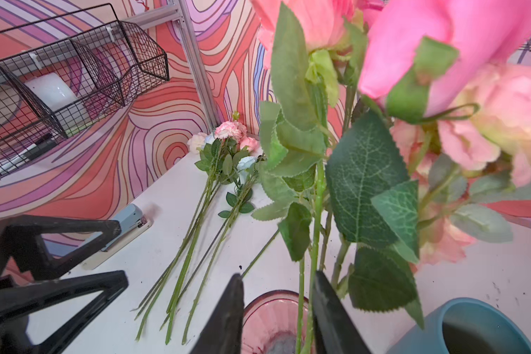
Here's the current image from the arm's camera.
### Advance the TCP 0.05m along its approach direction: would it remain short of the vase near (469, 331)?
yes

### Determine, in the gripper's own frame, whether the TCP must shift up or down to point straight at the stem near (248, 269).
down

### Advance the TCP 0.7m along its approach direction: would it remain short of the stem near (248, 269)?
no

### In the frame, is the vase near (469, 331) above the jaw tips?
no

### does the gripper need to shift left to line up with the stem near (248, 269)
yes

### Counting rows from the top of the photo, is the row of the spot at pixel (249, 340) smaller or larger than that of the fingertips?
larger

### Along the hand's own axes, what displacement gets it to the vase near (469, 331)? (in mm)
right 192 / down 168 / forward 74

